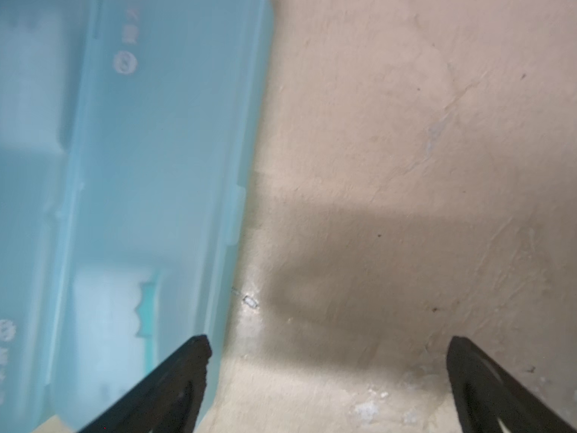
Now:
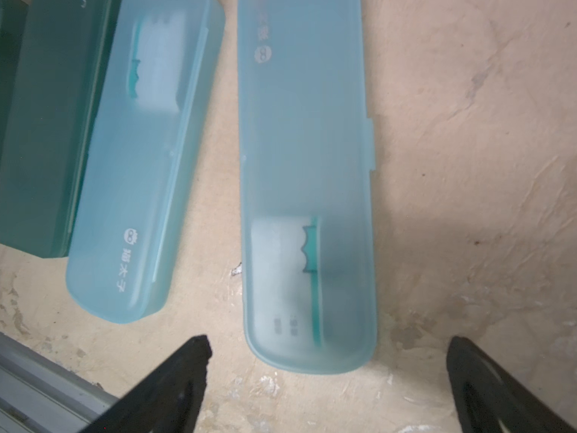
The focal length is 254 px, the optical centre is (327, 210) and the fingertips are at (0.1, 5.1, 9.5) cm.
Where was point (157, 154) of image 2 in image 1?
[37, 215]
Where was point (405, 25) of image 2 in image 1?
[356, 58]
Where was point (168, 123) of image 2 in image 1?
[50, 170]
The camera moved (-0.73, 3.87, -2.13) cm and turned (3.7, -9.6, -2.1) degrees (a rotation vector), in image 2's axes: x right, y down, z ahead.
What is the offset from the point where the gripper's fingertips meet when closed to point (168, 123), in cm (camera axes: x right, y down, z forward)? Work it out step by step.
In image 1: (50, 170)
Lens distortion: small
Without the rotation = (50, 170) rotated by (-3.7, 9.6, 2.1) degrees = (132, 183)
Shift in y = 183 - 123 = 60 px
Pixels from centre = 183 - 210 = -27 px
Depth = (focal length · move down - pixels from centre · move ahead) / shift = (254 · 3.87 - (-27) · (-2.13)) / 60 = (982.98 - 57.51) / 60 = 925.47 / 60 = 15.4 cm
Right of the camera ≈ -9.7 cm
Down from the camera ≈ -4.9 cm
Offset = (right, down, depth) - fingertips = (-9.7, -4.9, 15.4) - (0.1, 5.1, 9.5) = (-9.8, -10.0, 5.9) cm
Between the fingers? no
